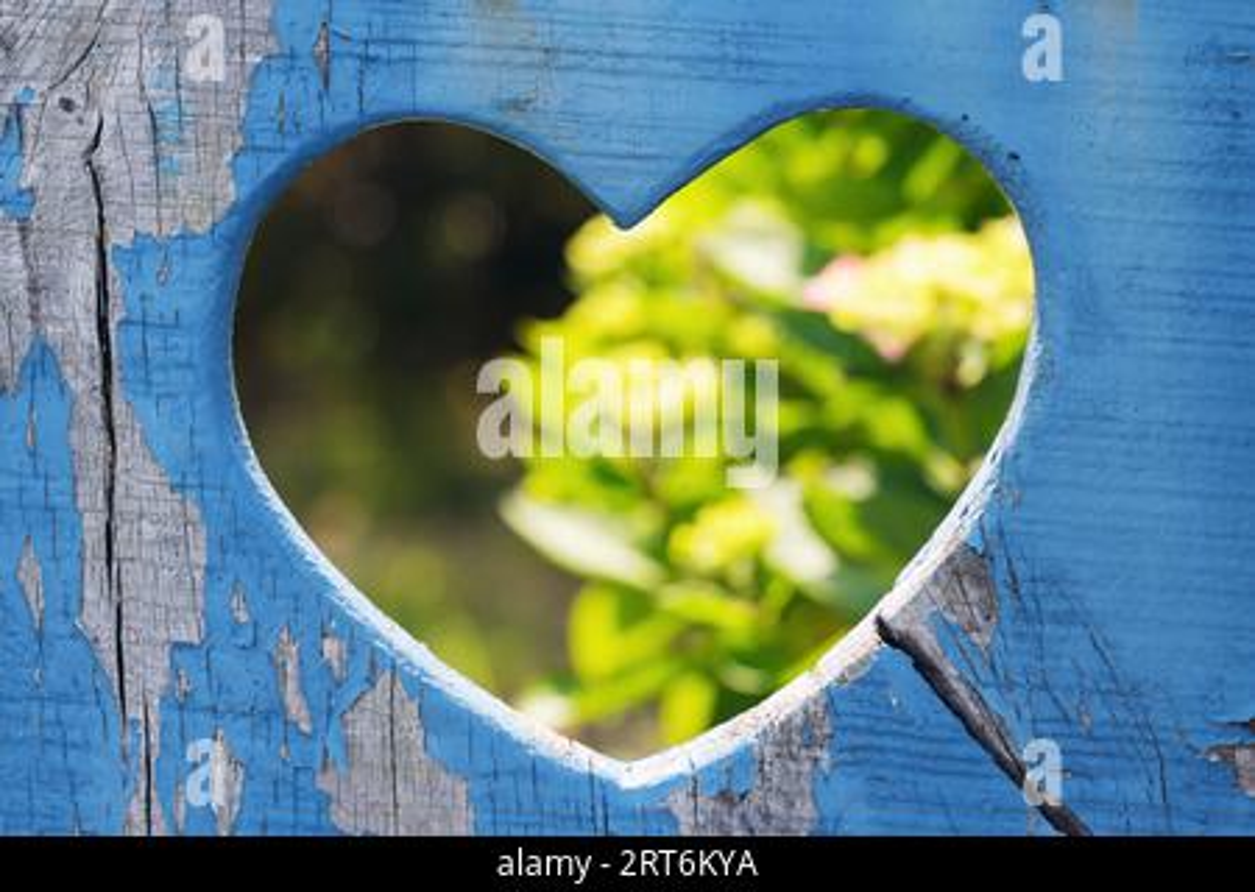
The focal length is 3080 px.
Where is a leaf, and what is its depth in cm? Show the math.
Pixel: (581, 542)
Opposite edges: (503, 505), (662, 578)
Apparent size = sqrt((662 - 503)**2 + (578 - 505)**2) = 175 px
Real size ~ 8.0 cm
Depth = focal length * real size / apparent size = 3080 * 8.0 / 175 = 140.8 cm
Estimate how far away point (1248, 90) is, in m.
0.954
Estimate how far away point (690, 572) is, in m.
1.405
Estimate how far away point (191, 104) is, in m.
0.960
